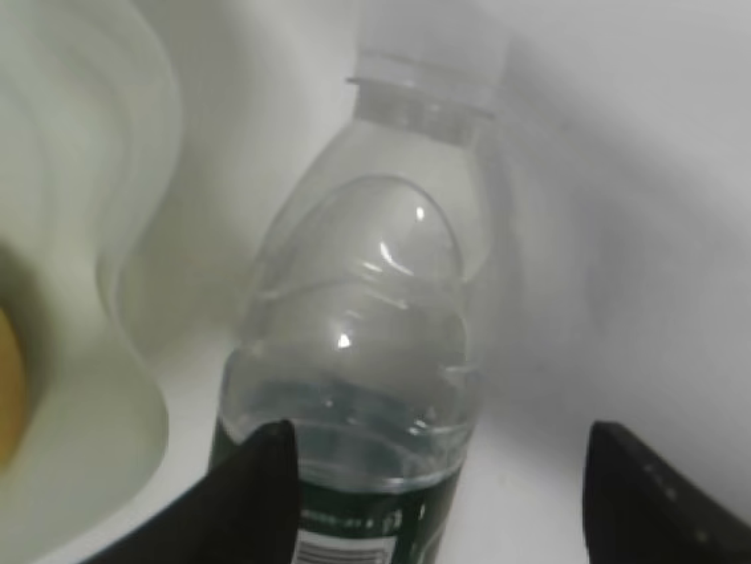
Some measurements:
- A vertical line starts at the photo's centre and slides sideways. To reach a side edge without ever crossing the mango at x=8, y=385, which way should it slide, left or right?
a: left b: right
- b
- Suppose the mango at x=8, y=385 were carried across to the other side of the gripper. Would the gripper then be to the right of it, as the camera sees it?
a: yes b: no
- b
